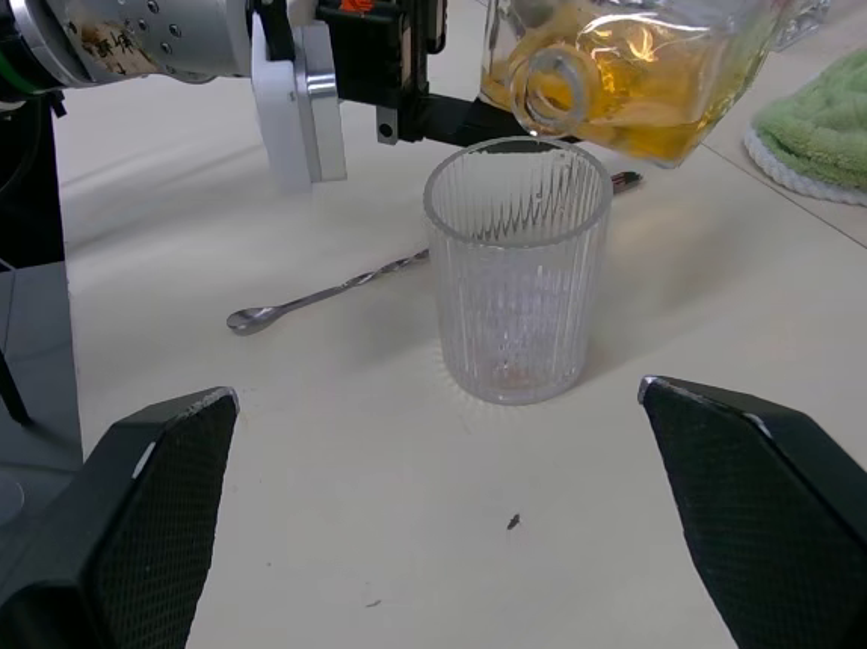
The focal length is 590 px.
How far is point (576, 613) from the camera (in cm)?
20.7
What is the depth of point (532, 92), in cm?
21.7
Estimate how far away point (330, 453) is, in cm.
26.3
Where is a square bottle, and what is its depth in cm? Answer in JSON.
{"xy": [627, 76], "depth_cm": 20.4}
